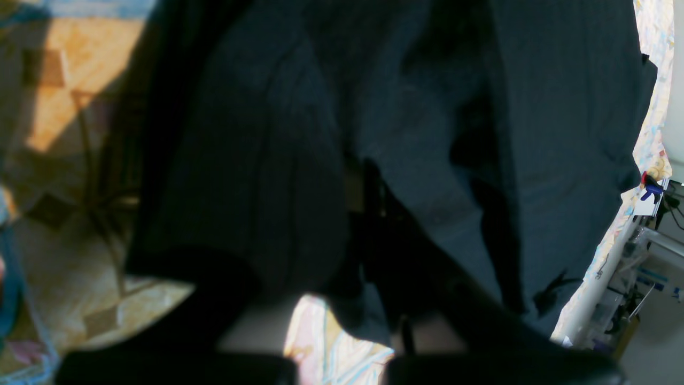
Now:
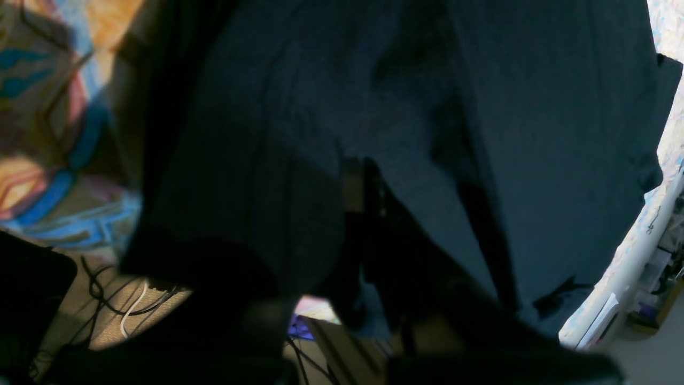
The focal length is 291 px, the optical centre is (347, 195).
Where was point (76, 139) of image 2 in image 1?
moved
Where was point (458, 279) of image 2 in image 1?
on the gripper
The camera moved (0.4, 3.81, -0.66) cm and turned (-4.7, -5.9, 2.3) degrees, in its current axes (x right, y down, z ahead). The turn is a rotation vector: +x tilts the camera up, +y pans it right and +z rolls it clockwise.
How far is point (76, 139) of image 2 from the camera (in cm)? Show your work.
In image 1: it moved, so can't triangulate
Estimated depth ≈ 8.3 cm
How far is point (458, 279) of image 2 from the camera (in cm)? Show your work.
In image 1: it moves with the camera, so can't triangulate
Estimated depth ≈ 7.0 cm
